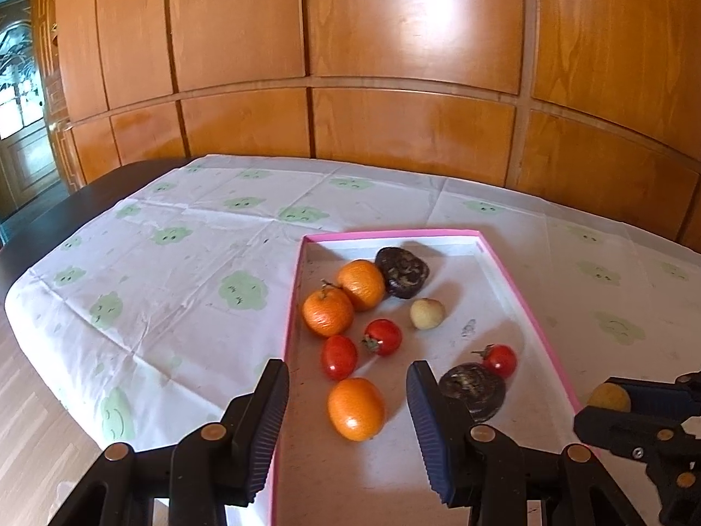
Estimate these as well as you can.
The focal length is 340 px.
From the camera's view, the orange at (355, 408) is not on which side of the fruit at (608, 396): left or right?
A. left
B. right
B.
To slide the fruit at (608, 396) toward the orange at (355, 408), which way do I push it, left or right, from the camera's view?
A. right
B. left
B.
